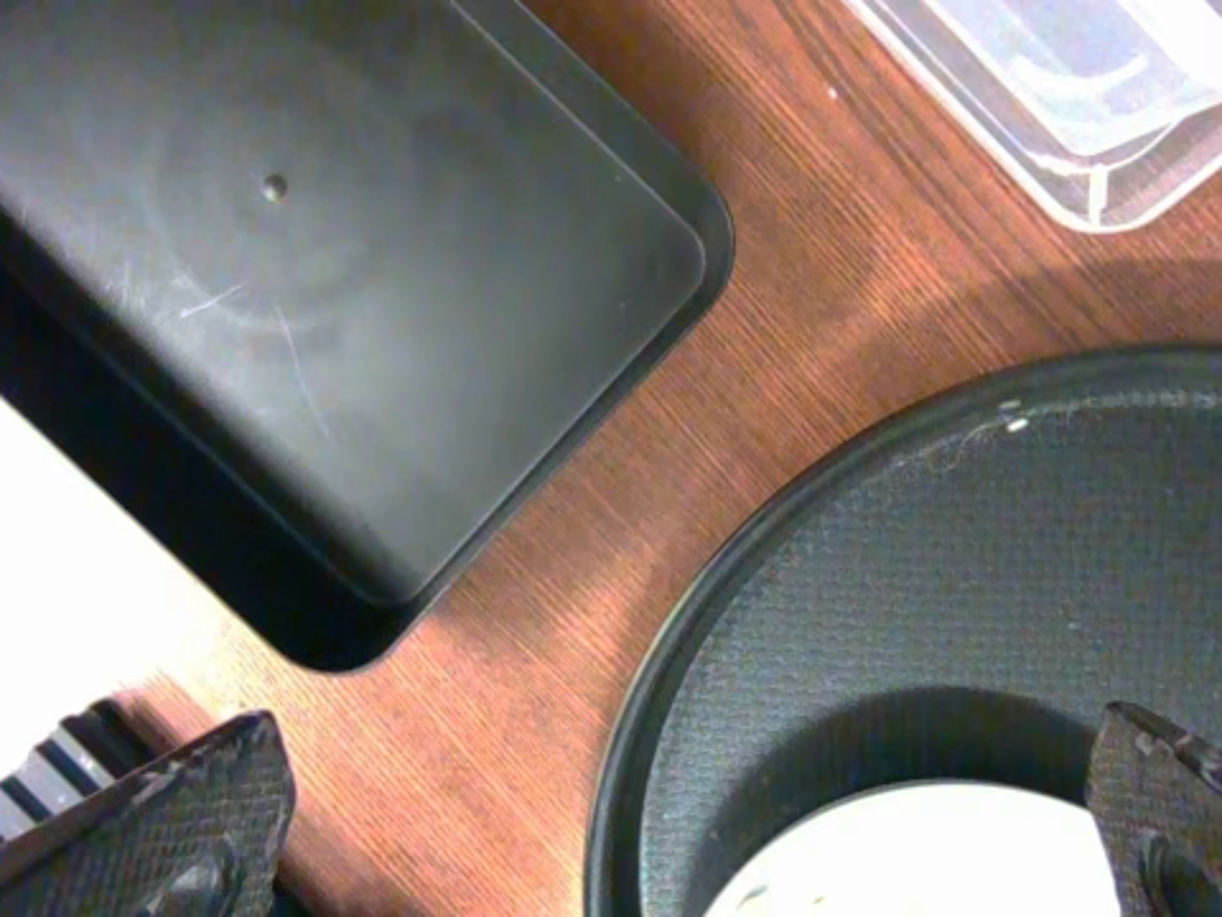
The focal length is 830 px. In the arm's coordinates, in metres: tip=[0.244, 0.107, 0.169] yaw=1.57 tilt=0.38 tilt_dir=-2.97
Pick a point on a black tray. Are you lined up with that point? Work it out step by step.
Black tray: pixel (342, 212)
Going straight down, the gripper lands at: (730, 516)
Offset right in the image ≈ -0.128 m
Offset up in the image ≈ 0.098 m
Image right, in the arm's axes = (cos(yaw), sin(yaw)) = (cos(1.57), sin(1.57)) = (0.001, 1.000)
Image up, in the arm's axes = (-sin(yaw), cos(yaw)) = (-1.000, 0.001)
Move = offset right × image right + offset up × image up = -0.128 × (0.001, 1.000) + 0.098 × (-1.000, 0.001) = (-0.098, -0.128) m
Target = tip + move = (0.244, 0.107) + (-0.098, -0.128) = (0.146, -0.021) m
Length of the move = √((-0.098)² + (-0.128)²) = 0.161 m
Lined up (within 0.02 m)? 0.161 ≥ 0.02, so no
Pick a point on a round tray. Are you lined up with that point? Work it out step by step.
Round tray: pixel (1172, 531)
Going straight down, the gripper lands at: (730, 516)
Offset right in the image ≈ 0.142 m
Offset up in the image ≈ -0.001 m
Image right, in the arm's axes = (cos(yaw), sin(yaw)) = (cos(1.57), sin(1.57)) = (0.001, 1.000)
Image up, in the arm's axes = (-sin(yaw), cos(yaw)) = (-1.000, 0.001)
Move = offset right × image right + offset up × image up = 0.142 × (0.001, 1.000) + (-0.001) × (-1.000, 0.001) = (0.001, 0.142) m
Target = tip + move = (0.244, 0.107) + (0.001, 0.142) = (0.245, 0.249) m
Length of the move = √(0.001² + 0.142²) = 0.142 m
Lined up (within 0.02 m)? 0.142 ≥ 0.02, so no
